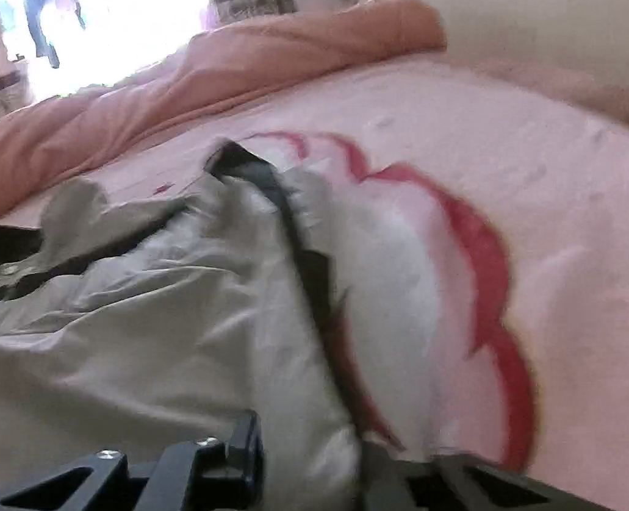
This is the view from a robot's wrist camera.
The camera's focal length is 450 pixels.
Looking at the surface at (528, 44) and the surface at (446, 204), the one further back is the surface at (528, 44).
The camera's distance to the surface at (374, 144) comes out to 0.427 metres.
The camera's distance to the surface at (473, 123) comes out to 0.423 metres.
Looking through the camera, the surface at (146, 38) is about 2.827 metres away.
